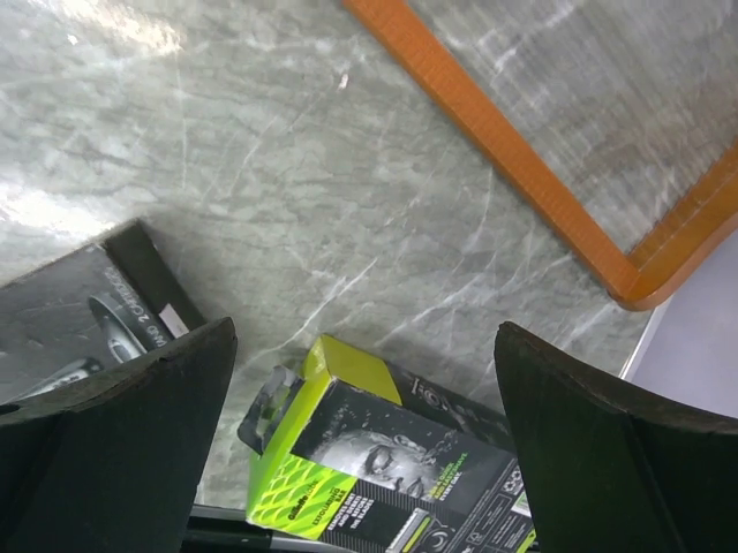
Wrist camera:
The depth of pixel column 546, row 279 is 300 mm.
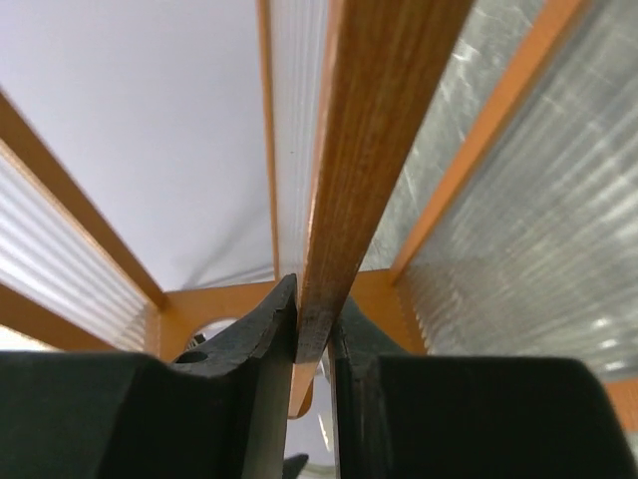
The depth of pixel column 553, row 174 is 217 mm.
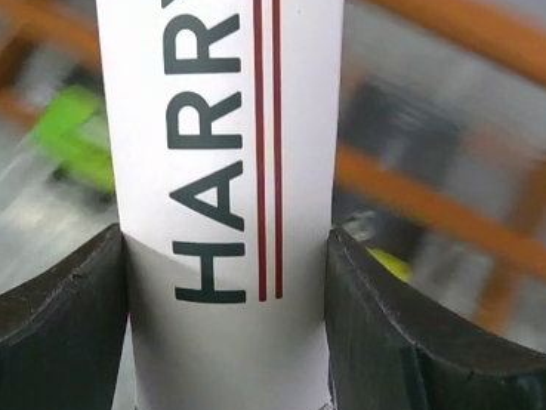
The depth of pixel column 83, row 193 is 507 mm.
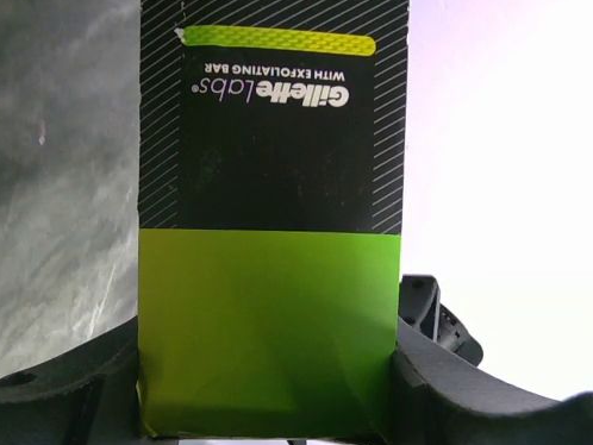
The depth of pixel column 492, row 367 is 525 mm.
